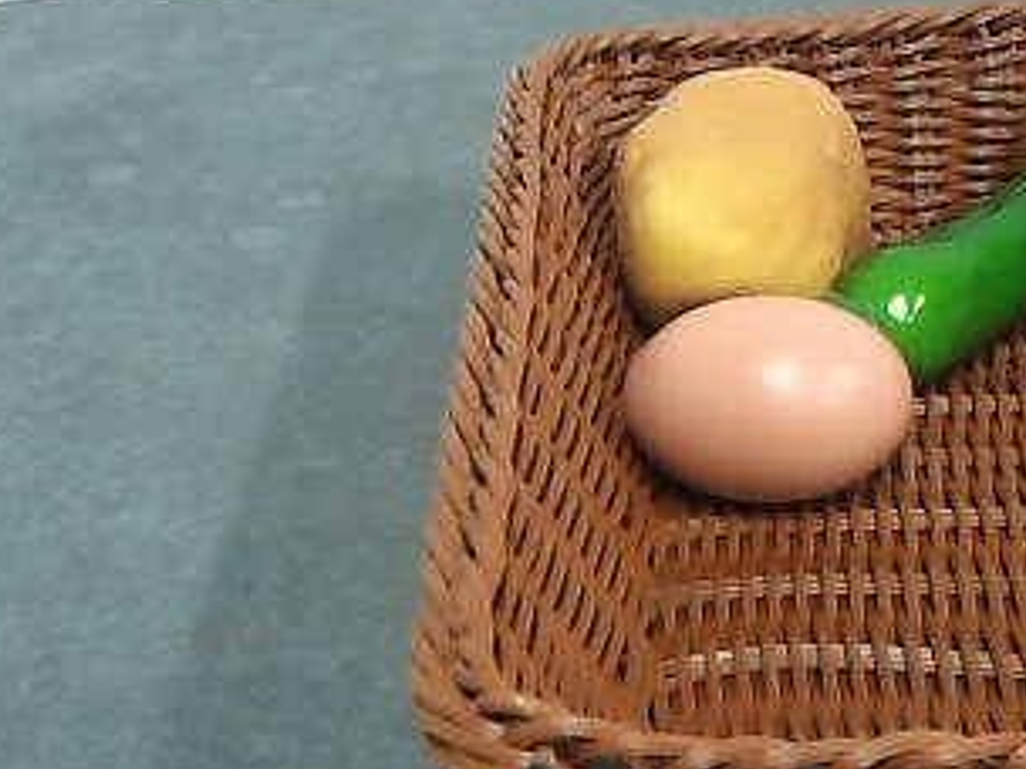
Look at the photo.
Should a person facing the camera turn left to look at the orange-yellow rounded fruit near [747, 187]?
1. yes
2. no
Answer: 1. yes
If paint floods the photo upward from the bottom, does the egg near [767, 396] stay clear of it longer than the orange-yellow rounded fruit near [747, 187]?
1. yes
2. no
Answer: 2. no
A caption banner slides in from one edge of the photo. From which edge, bottom or top, must it come to cover the egg near [767, 396] before the orange-yellow rounded fruit near [747, 187]?
1. top
2. bottom
Answer: 2. bottom
